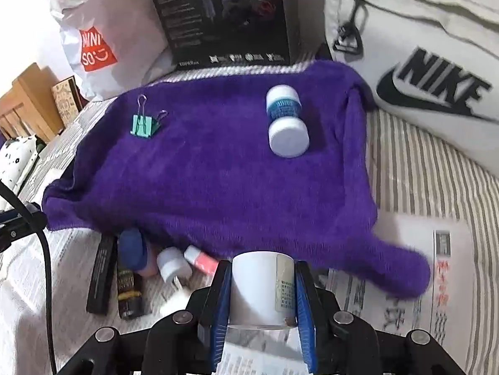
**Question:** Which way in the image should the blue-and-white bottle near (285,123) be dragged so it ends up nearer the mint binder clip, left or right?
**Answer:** Left.

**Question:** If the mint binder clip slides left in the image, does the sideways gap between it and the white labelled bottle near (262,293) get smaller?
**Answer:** No.

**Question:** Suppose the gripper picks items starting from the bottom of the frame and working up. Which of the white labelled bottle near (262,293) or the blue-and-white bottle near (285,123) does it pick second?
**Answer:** The blue-and-white bottle.

